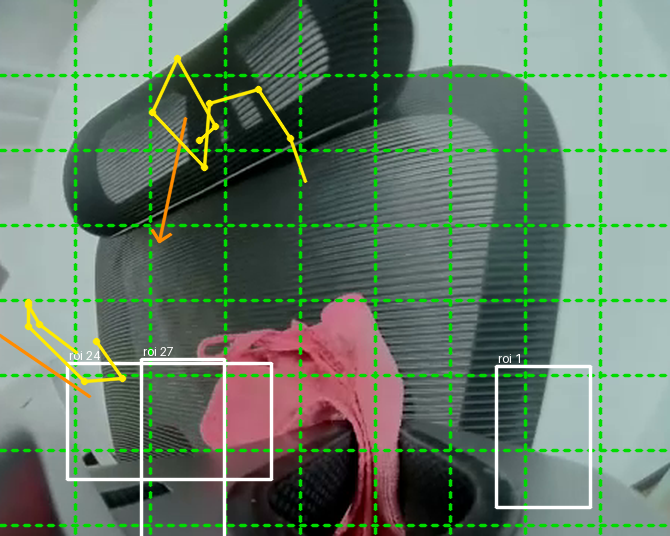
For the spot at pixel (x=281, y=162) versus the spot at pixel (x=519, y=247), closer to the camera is the spot at pixel (x=519, y=247).
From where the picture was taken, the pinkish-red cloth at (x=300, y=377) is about 3.9in away.
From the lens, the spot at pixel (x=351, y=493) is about 2.9in away.
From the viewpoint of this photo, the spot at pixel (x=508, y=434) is 3.0in away.
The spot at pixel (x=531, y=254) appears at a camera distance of 3.7in.
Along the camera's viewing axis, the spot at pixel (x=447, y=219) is 4.7in out.
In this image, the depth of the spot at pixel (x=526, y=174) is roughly 3.9in.
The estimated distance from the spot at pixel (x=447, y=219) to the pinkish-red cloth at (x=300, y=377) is 4.6in.
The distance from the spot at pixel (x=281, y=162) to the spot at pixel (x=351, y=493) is 8.0in.
